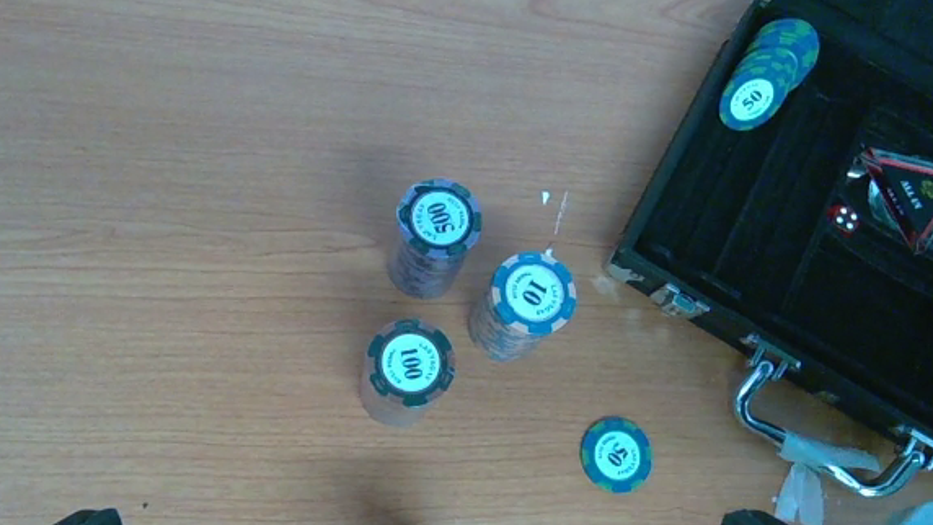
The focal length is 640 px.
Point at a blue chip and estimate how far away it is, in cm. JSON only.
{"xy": [615, 447], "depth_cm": 34.8}
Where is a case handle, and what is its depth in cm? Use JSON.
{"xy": [909, 462], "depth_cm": 34.2}
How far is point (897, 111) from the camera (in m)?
0.396
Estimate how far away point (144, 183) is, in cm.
36.1
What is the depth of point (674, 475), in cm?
35.0
